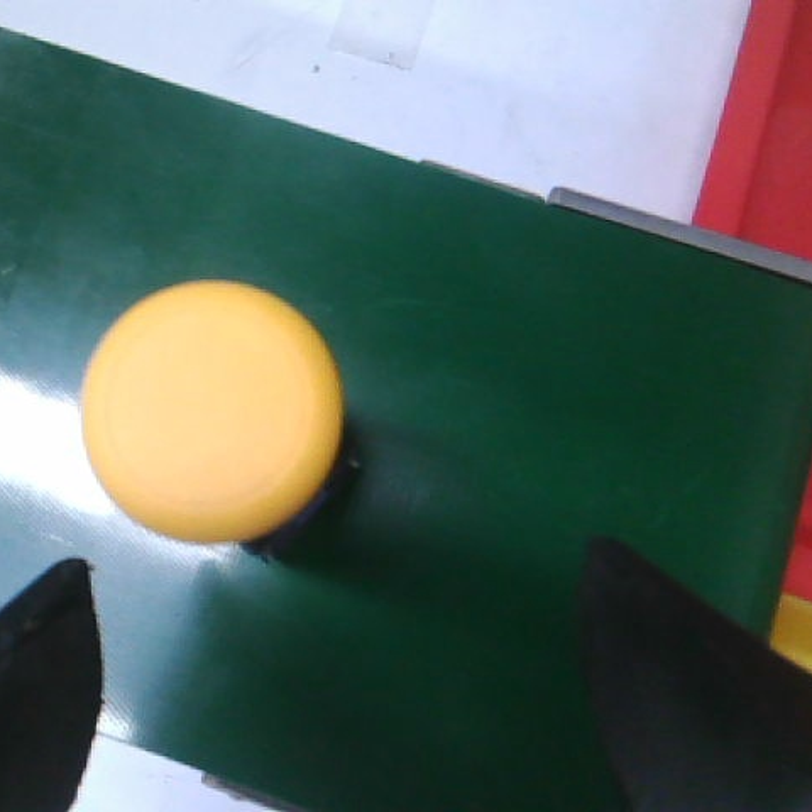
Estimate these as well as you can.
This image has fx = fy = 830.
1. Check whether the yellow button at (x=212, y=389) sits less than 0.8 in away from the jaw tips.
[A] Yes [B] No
[B] No
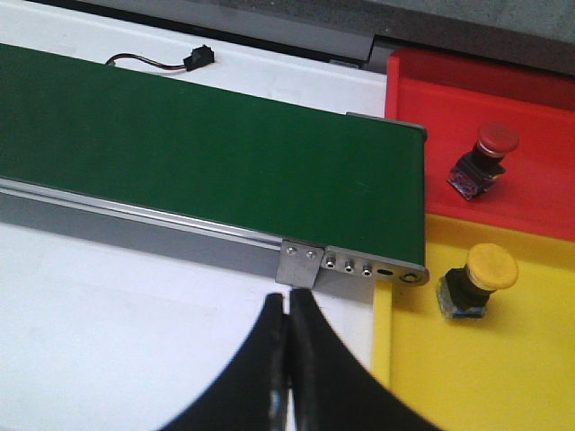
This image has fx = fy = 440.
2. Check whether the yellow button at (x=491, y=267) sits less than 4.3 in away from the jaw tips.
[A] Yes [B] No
[B] No
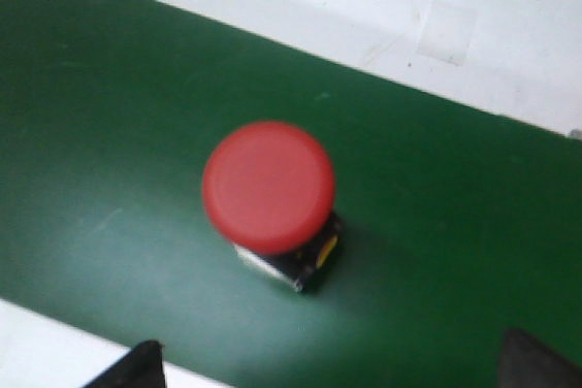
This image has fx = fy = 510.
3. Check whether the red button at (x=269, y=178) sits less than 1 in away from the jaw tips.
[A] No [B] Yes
[A] No
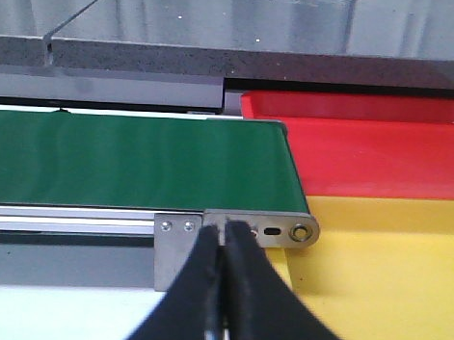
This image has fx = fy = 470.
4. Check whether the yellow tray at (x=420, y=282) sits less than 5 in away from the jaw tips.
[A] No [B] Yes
[A] No
